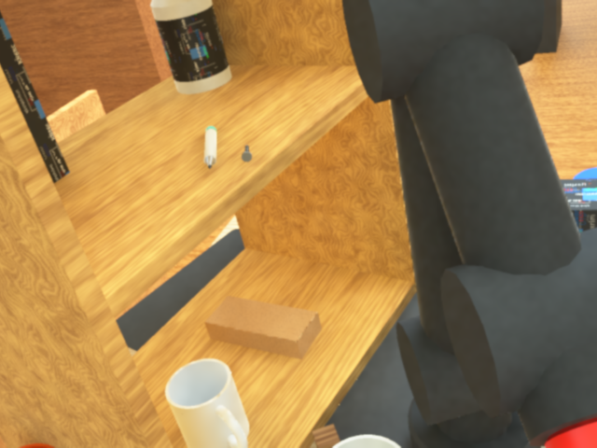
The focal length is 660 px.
Prompt: What is the depth separation between the mug seen at <211, 414> and the box seen at <264, 326>, the farther of the two? A rough figure will do. Write numbers in words.
Response: One hundred fifty-six millimetres.

Prompt: What is the depth separation between point <595, 279> and point <430, 308>, the farther of the two? A rough figure will do. Write numbers in words.
Response: One hundred sixty-nine millimetres.

Prompt: What is the depth separation between point <104, 259> and point <202, 346>, the farther of the two? A rough figure will do. Write numbers in words.
Response: Three hundred sixty-five millimetres.

